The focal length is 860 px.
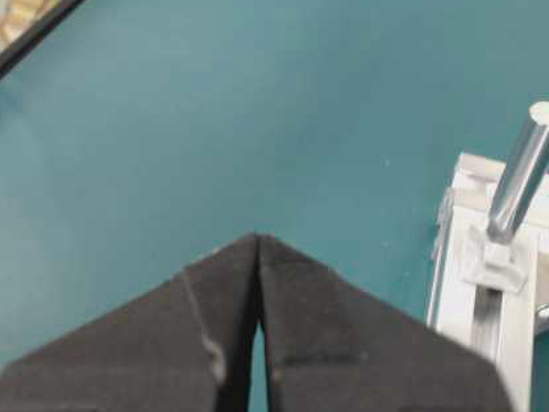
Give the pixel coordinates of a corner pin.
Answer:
(522, 177)

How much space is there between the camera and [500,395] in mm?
81

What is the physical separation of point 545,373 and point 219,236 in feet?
0.395

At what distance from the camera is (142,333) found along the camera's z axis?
9.3 centimetres

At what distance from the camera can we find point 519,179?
0.261m

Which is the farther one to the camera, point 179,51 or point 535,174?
point 179,51

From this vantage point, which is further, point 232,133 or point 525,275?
point 232,133

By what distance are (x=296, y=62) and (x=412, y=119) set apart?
0.057 meters

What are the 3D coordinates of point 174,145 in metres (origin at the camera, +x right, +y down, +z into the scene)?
(-0.039, -0.024, 0.333)

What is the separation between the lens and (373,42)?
1.302 feet

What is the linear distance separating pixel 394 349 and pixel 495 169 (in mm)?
237

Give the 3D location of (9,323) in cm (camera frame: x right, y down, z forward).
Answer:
(-8.3, 3.7, 26.8)

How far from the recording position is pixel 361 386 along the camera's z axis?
82mm

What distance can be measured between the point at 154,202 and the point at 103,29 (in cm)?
10.5

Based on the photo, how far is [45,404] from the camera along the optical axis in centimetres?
7.7

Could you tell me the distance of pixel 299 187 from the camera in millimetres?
327

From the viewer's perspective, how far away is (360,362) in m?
0.086

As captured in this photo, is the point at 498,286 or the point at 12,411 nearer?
the point at 12,411
